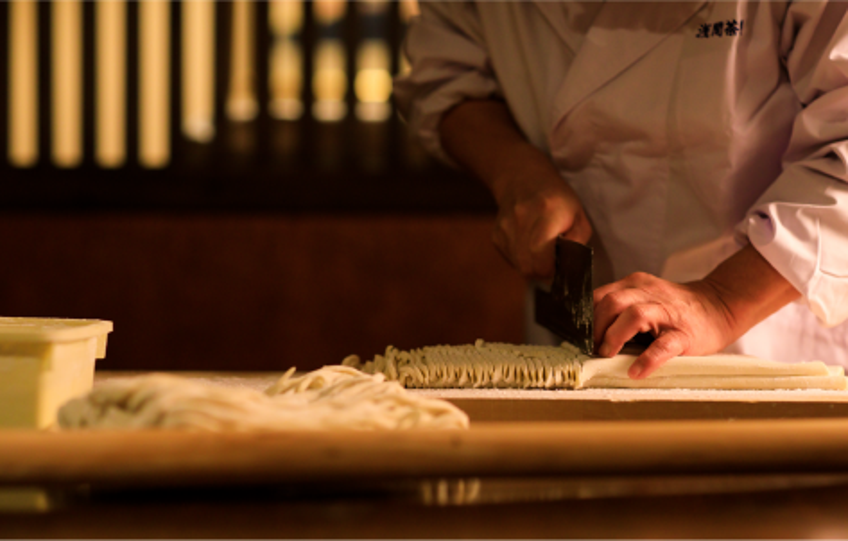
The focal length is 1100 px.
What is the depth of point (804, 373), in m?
1.105
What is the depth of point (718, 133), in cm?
132.1
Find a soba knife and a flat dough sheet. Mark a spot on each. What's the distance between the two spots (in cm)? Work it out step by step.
Soba knife: pixel (569, 296), depth ≈ 121.3 cm
Flat dough sheet: pixel (712, 373), depth ≈ 111.1 cm
Offset across the image ≈ 15.1 cm
Depth offset = 121.3 - 111.1 = 10.2 cm
Distance = √(offset across the image² + depth offset²) = √(15.1² + 10.2²) = 18.2 cm
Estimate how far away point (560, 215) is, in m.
1.307
